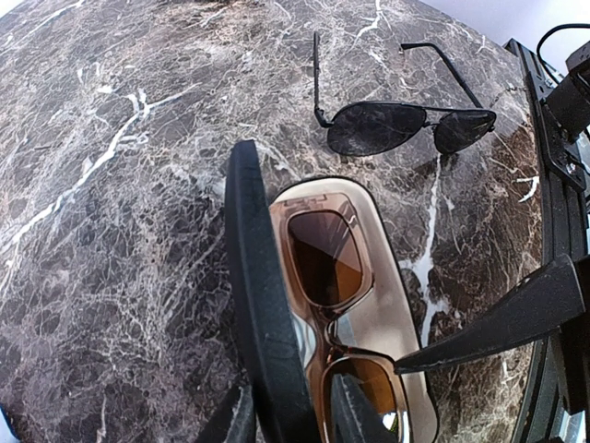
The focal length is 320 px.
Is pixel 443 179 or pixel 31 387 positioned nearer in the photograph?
pixel 31 387

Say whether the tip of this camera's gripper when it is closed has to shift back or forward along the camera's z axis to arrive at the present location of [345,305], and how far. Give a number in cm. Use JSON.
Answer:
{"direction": "forward", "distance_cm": 4.7}

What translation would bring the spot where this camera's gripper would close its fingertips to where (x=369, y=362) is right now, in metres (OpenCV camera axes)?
(0.034, 0.008, 0.036)

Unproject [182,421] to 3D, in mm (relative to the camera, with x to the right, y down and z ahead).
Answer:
(-52, 98, 130)

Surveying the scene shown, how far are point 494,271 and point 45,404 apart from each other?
29.6 cm

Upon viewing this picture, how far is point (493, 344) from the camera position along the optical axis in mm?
84

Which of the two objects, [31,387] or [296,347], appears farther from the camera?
[31,387]

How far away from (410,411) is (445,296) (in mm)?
81

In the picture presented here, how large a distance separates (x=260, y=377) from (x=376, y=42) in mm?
319

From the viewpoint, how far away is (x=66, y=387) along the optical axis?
12.5cm

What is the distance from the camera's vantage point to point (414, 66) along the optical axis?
0.274 m

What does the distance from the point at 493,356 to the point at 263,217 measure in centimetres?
18.0

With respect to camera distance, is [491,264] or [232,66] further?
[232,66]

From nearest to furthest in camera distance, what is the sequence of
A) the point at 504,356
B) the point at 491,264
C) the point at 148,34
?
the point at 504,356 < the point at 491,264 < the point at 148,34

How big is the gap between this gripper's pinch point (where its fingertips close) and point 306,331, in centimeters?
4.0

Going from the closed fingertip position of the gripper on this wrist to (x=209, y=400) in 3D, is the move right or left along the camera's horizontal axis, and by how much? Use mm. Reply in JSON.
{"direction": "left", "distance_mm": 41}

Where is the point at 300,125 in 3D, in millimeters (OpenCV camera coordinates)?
(10, -68, 216)

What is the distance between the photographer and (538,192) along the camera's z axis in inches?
9.13

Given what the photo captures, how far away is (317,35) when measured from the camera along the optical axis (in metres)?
0.271

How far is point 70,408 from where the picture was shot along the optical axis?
12.1 centimetres

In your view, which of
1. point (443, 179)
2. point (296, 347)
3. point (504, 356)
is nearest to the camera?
point (296, 347)

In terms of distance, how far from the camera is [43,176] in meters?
0.172

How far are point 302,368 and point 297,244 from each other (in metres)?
0.075

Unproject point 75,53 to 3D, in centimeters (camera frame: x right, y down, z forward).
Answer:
(-20.3, -16.3, 22.6)

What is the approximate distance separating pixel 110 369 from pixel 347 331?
0.122 m

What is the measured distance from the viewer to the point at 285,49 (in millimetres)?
253

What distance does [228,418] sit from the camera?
2.70 inches
